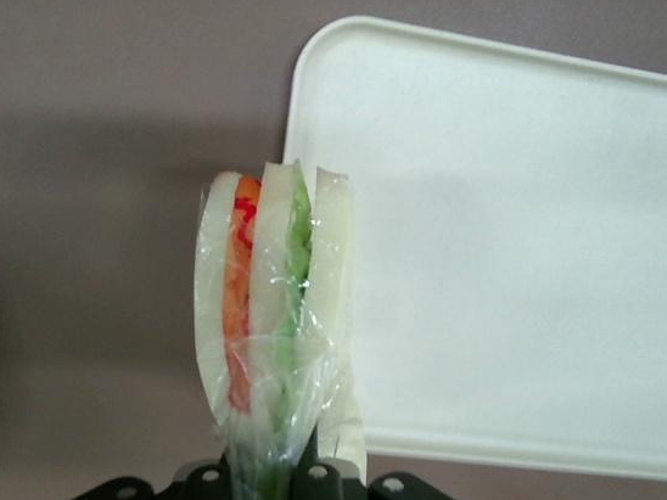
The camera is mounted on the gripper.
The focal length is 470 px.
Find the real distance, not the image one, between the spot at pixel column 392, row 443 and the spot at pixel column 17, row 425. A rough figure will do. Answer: ~257 millimeters
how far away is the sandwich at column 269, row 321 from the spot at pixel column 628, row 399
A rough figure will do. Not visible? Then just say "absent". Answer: ~305 millimeters
